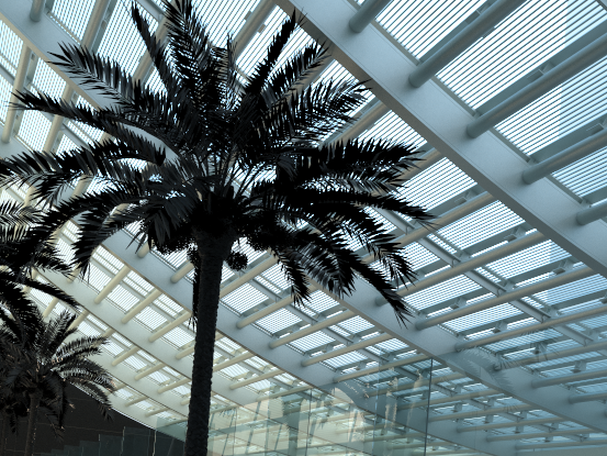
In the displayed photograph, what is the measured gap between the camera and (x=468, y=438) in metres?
7.54

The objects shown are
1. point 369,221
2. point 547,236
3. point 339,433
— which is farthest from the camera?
point 547,236

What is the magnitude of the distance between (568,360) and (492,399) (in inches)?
37.5

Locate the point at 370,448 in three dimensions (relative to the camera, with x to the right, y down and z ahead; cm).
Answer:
(65, 213, 919)

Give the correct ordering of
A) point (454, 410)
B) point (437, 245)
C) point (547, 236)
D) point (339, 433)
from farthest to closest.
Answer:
point (437, 245) → point (547, 236) → point (339, 433) → point (454, 410)

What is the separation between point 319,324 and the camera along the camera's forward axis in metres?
20.8

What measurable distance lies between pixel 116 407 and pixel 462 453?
34.2 metres

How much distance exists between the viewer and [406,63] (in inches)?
491

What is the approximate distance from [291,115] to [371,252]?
639cm

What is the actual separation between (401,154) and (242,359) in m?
15.2

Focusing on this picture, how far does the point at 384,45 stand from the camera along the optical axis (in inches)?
488

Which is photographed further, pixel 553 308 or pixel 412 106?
pixel 553 308

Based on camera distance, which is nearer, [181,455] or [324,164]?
[324,164]

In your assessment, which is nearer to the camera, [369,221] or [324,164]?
[324,164]

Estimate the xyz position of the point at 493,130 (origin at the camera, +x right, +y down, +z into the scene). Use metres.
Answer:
(2.44, -1.21, 12.86)

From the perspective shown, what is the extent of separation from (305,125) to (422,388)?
3.49 meters

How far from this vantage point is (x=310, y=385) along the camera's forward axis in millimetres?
24183

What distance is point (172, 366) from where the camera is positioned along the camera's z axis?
29.0 m

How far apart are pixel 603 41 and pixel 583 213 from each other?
312 cm

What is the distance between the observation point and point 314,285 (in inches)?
716

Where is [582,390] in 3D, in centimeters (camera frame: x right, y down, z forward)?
(188, 107, 634)

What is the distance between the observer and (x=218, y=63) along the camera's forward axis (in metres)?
10.7

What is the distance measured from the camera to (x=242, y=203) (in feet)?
36.0
